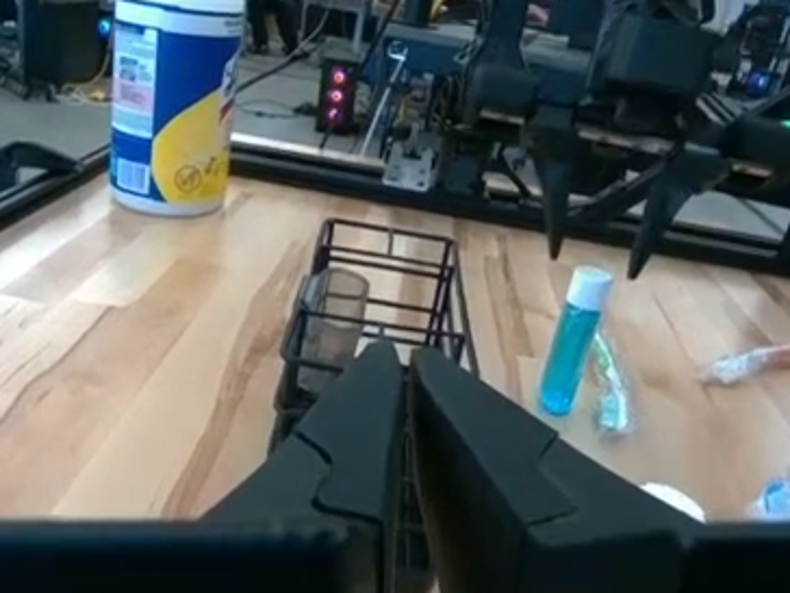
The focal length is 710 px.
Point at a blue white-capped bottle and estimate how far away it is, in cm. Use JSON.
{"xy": [591, 281], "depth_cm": 41.9}
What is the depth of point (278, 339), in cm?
47.3
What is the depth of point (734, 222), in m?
0.81
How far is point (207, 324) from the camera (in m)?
0.47
